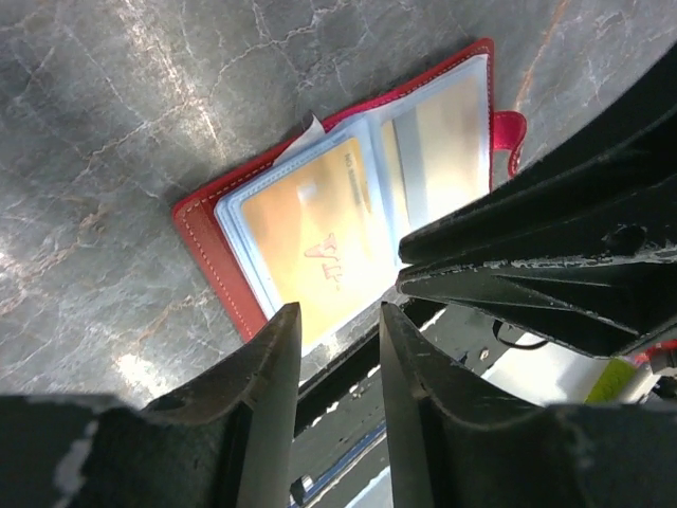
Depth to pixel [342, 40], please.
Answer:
Pixel [342, 40] sits about 6.6 inches away.
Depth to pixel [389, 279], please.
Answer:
Pixel [389, 279] sits about 9.3 inches away.
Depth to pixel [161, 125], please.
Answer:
Pixel [161, 125] sits about 5.7 inches away.
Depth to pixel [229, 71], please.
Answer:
Pixel [229, 71] sits about 5.8 inches away.
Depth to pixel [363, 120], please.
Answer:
Pixel [363, 120] sits about 7.1 inches away.
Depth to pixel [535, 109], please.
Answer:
Pixel [535, 109] sits about 10.1 inches away.
